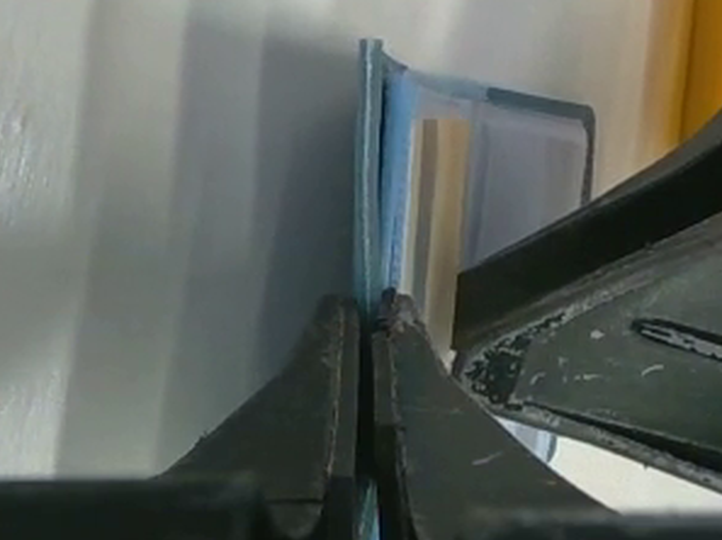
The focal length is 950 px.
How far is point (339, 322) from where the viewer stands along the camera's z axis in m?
0.13

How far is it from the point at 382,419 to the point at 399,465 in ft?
0.04

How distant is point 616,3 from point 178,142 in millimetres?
163

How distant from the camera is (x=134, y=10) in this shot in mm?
148

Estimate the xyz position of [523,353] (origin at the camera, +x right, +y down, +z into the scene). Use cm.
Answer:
(2.9, 1.5, 17.3)

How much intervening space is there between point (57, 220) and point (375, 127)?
0.05 meters

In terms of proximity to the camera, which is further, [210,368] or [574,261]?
[574,261]

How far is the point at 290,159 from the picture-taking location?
180 millimetres

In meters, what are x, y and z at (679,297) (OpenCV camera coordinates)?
(0.057, 0.005, 0.171)

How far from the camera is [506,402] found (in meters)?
0.17

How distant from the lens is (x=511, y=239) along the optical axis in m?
0.23

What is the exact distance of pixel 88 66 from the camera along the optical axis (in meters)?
0.14

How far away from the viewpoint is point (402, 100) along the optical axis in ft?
0.51

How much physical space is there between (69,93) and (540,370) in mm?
94

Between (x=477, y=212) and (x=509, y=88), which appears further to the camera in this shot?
(x=509, y=88)

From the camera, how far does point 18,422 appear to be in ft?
0.48

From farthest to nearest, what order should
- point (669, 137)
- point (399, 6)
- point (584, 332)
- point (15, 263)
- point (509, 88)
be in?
point (669, 137), point (509, 88), point (399, 6), point (584, 332), point (15, 263)

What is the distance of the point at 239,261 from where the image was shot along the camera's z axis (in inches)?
6.92

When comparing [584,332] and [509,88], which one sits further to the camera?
[509,88]

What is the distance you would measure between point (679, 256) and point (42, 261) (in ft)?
0.35

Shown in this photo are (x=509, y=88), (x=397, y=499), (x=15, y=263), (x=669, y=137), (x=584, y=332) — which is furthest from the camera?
(x=669, y=137)

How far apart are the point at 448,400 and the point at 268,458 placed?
0.92 inches

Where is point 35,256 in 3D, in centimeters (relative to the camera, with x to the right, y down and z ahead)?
(-4.9, -0.2, 14.3)
